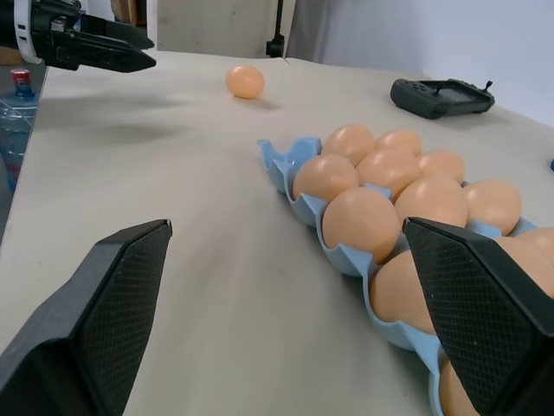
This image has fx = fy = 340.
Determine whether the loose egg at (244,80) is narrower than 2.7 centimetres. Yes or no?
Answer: No
